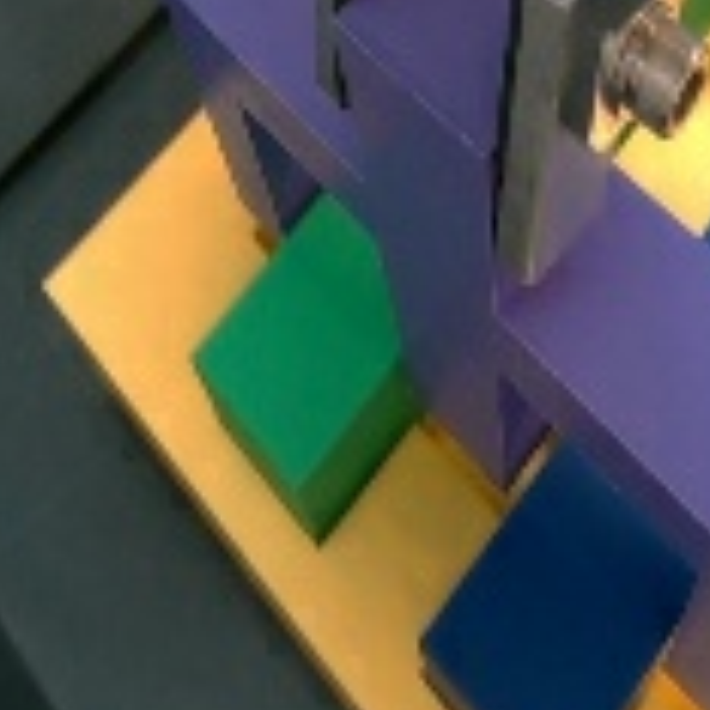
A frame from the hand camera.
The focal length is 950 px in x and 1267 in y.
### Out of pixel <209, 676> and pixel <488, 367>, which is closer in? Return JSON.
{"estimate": "pixel <488, 367>"}

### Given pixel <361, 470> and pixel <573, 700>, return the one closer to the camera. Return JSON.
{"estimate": "pixel <573, 700>"}

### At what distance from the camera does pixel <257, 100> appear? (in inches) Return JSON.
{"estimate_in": 7.5}

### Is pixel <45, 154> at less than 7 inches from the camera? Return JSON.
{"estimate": false}

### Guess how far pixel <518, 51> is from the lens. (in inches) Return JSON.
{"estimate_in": 4.5}

